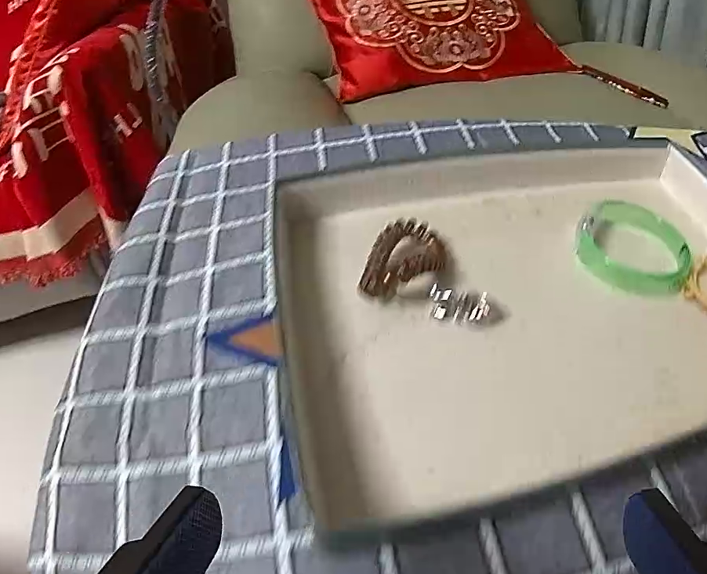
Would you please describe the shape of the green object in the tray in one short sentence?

It is a round ring with an open centre, like a bangle.

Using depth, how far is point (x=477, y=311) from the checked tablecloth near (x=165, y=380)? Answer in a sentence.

The distance from point (x=477, y=311) to the checked tablecloth near (x=165, y=380) is 162 mm.

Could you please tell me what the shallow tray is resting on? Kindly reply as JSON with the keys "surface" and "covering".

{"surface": "table", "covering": "grey-blue cloth with white grid lines"}

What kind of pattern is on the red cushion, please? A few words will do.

Ornate gold floral design

